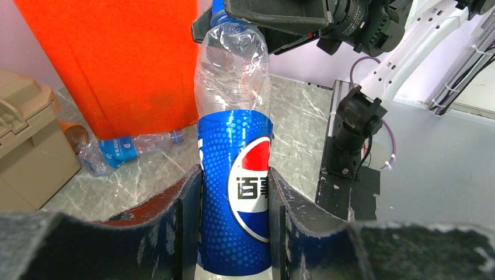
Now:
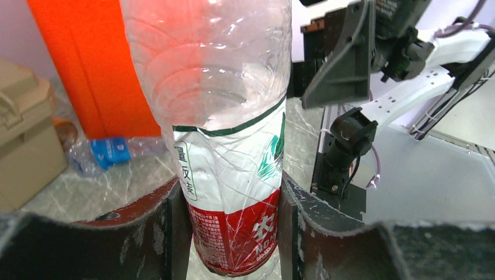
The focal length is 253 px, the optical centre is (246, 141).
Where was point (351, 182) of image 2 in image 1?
[364, 164]
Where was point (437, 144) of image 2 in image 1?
[462, 118]
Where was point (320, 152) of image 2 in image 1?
[330, 135]
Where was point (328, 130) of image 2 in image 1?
[336, 113]
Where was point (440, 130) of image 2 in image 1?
[465, 103]
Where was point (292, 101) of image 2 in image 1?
[299, 87]
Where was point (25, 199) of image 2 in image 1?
[44, 199]
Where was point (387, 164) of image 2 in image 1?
[403, 143]
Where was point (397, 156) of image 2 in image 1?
[415, 134]
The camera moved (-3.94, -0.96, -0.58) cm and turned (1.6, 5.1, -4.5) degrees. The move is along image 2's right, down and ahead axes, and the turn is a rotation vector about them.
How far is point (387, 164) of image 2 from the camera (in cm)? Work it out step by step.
In image 1: (403, 143)
Lens distortion: small
Corrected for the turn = (403, 143) rotated by (-1.6, -5.1, 4.5) degrees = (373, 161)
Parallax in x = 373 - 387 = -14 px
Pixels from centre = 373 - 246 = 127 px
Depth = (focal length × move right - pixels from centre × move ahead) / parallax = (253 × (-3.94) - 127 × (-0.58)) / (-14) = (-996.82 - (-73.66)) / (-14) = -923.16 / (-14) = 65.9 cm
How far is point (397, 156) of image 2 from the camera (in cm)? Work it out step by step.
In image 1: (415, 134)
Lens distortion: small
Corrected for the turn = (415, 134) rotated by (-1.6, -5.1, 4.5) degrees = (384, 153)
Parallax in x = 384 - 397 = -13 px
Pixels from centre = 384 - 246 = 138 px
Depth = (focal length × move right - pixels from centre × move ahead) / parallax = (253 × (-3.94) - 138 × (-0.58)) / (-13) = (-996.82 - (-80.04)) / (-13) = -916.78 / (-13) = 70.5 cm
